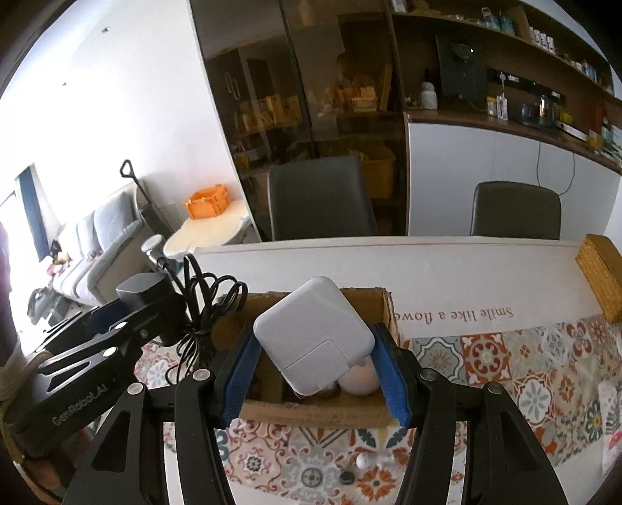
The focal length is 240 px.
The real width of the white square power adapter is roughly 0.04 meters.
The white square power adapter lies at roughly 0.10 meters from the camera.
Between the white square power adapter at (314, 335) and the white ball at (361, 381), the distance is 0.25 meters.
